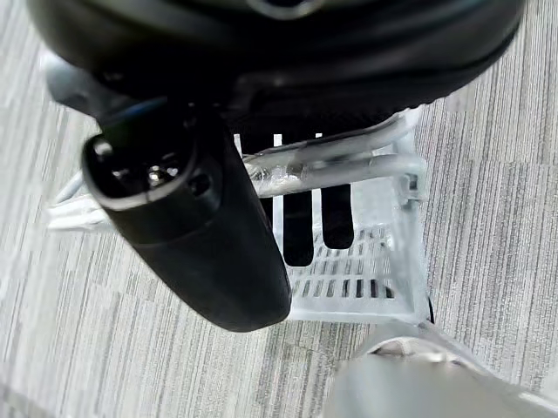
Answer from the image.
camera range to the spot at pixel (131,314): 79.2 centimetres
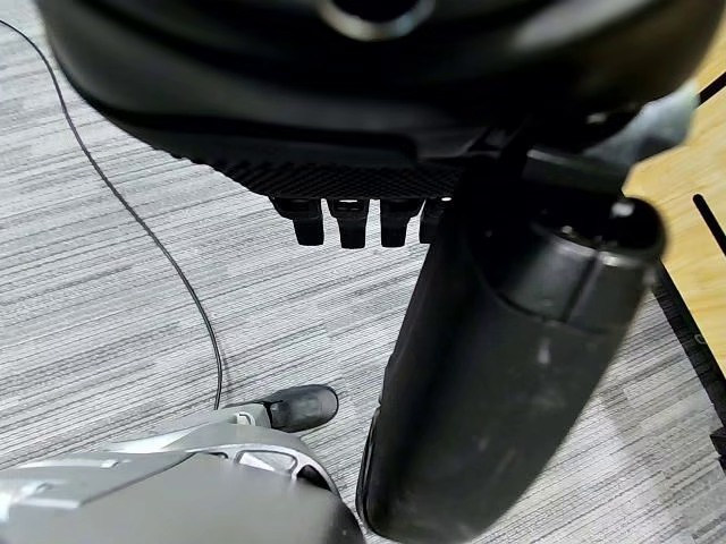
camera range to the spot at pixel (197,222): 62.7 centimetres
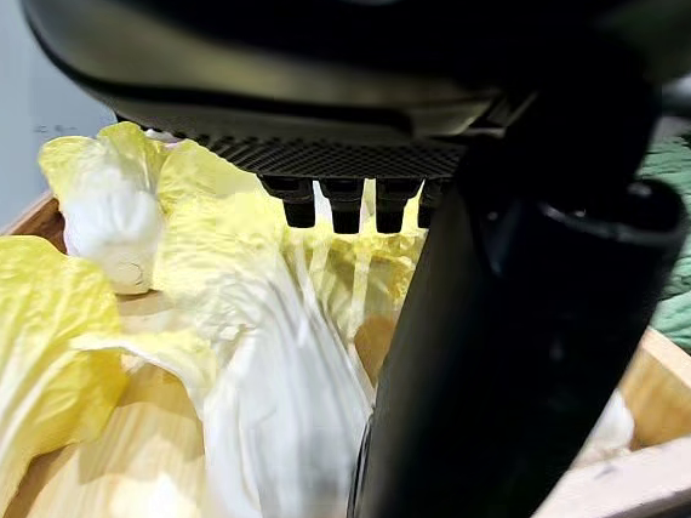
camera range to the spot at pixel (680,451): 11.0 centimetres
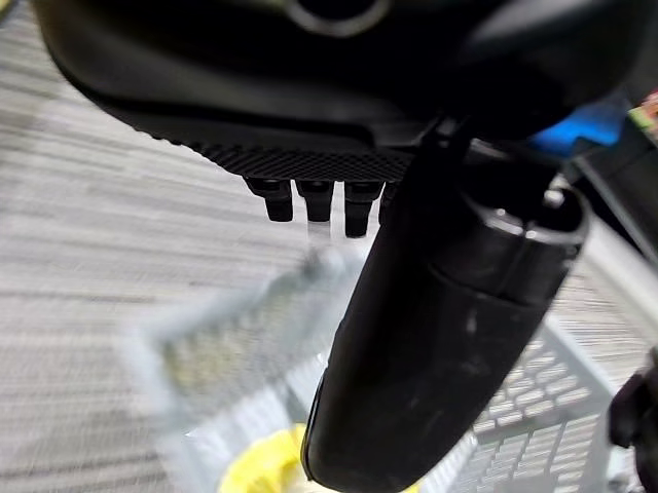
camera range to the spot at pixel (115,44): 4.6 centimetres
